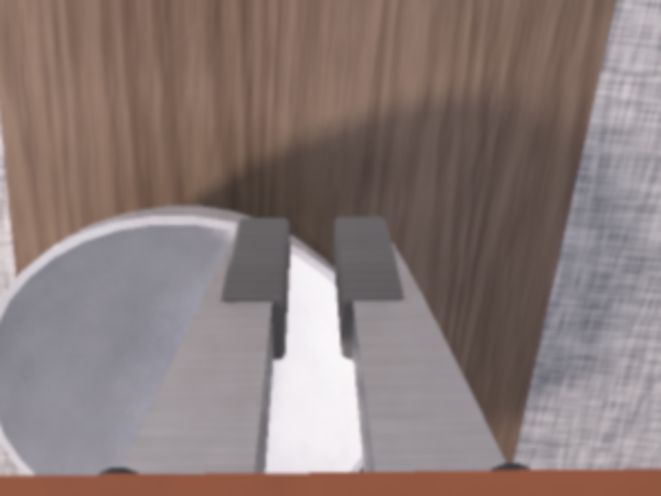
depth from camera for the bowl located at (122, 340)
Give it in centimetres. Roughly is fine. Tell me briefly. Looks like 30 centimeters.
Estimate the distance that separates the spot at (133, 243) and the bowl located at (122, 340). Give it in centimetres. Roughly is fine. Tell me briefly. Just about 5 centimeters.
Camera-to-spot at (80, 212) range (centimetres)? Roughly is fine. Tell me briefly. Around 28 centimeters.
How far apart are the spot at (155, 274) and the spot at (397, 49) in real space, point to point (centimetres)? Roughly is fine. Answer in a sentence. I get 13 centimeters.
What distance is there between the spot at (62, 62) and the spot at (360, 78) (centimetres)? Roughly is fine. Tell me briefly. Straight line: 11 centimeters.
